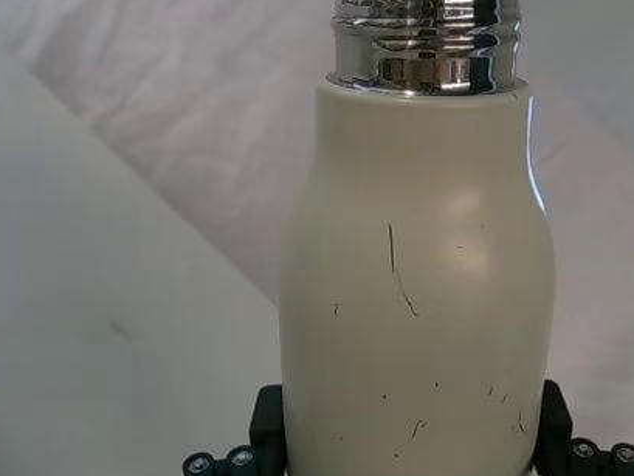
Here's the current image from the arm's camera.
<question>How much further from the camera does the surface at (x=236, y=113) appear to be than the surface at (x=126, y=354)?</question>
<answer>20.6 centimetres.</answer>
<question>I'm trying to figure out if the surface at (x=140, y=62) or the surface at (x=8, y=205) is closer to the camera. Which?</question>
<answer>The surface at (x=8, y=205).</answer>
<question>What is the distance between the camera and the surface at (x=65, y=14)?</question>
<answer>65.3 centimetres.</answer>
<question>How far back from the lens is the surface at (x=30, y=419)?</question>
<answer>32.6 centimetres.</answer>
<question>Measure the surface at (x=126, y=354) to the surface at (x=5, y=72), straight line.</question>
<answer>32.6 centimetres.</answer>
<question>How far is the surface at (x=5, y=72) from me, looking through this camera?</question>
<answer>57.4 centimetres.</answer>
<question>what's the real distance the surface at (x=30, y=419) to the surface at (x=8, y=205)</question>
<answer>17.3 centimetres.</answer>
